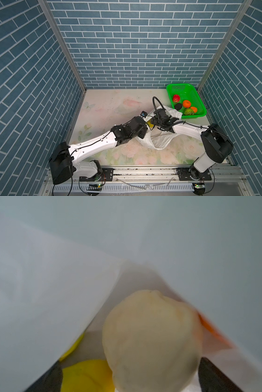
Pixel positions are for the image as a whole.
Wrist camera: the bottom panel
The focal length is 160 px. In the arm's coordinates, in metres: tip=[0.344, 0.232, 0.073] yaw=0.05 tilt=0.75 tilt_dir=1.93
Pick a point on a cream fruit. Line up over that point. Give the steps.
Cream fruit: at (150, 349)
Where the gripper would land: (128, 363)
Offset right in the picture ≈ 0.014 m
Offset up in the picture ≈ 0.008 m
Picture right, in the arm's axes = (cos(yaw), sin(yaw)) = (cos(0.05), sin(0.05)) = (0.999, 0.050)
Picture up, in the arm's axes = (-sin(yaw), cos(yaw)) = (-0.050, 0.999)
Move = offset right × picture right + offset up × picture up = 0.014 × (0.999, 0.050) + 0.008 × (-0.050, 0.999) = (0.014, 0.009) m
Target = tip + move = (0.344, 0.232) + (0.014, 0.009) = (0.358, 0.241) m
Length of the move = √(0.014² + 0.009²) = 0.017 m
Already lined up (within 0.02 m)? 0.017 < 0.02, so yes
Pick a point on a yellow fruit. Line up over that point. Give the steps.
Yellow fruit: at (87, 383)
Where the gripper would land: (128, 363)
Offset right in the picture ≈ -0.040 m
Offset up in the picture ≈ -0.021 m
Picture right, in the arm's axes = (cos(yaw), sin(yaw)) = (cos(0.05), sin(0.05)) = (0.999, 0.050)
Picture up, in the arm's axes = (-sin(yaw), cos(yaw)) = (-0.050, 0.999)
Move = offset right × picture right + offset up × picture up = -0.040 × (0.999, 0.050) + (-0.021) × (-0.050, 0.999) = (-0.039, -0.023) m
Target = tip + move = (0.344, 0.232) + (-0.039, -0.023) = (0.305, 0.209) m
Length of the move = √((-0.039)² + (-0.023)²) = 0.045 m
Already lined up (within 0.02 m)? 0.045 ≥ 0.02, so no
